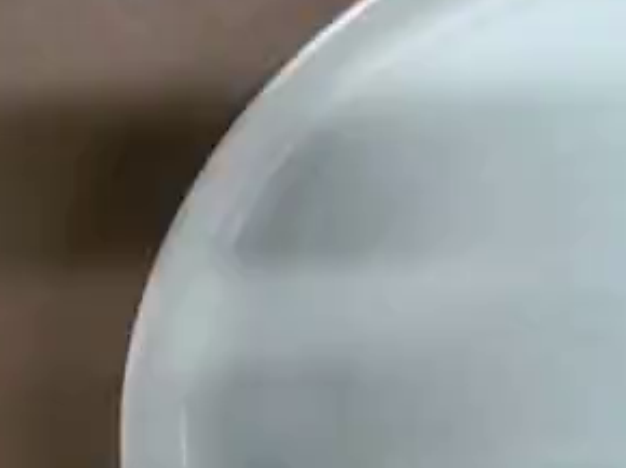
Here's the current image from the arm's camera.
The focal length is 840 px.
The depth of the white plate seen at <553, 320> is 0.166 meters.
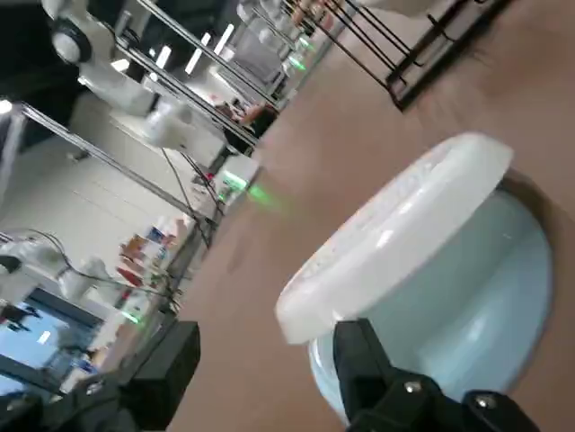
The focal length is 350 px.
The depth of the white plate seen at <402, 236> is 0.153 meters.
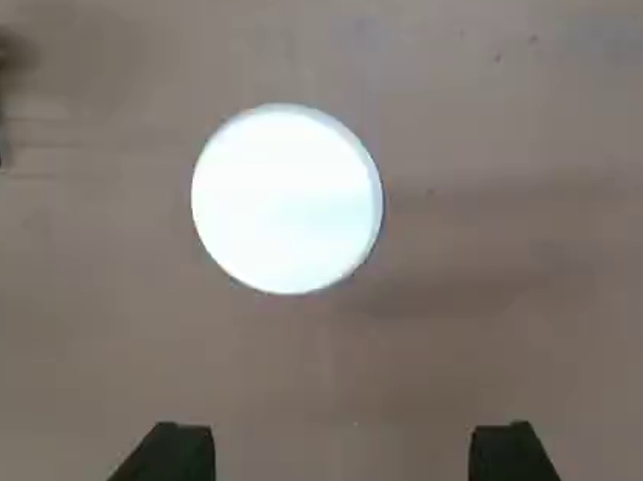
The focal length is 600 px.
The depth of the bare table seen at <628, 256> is 0.546 meters.
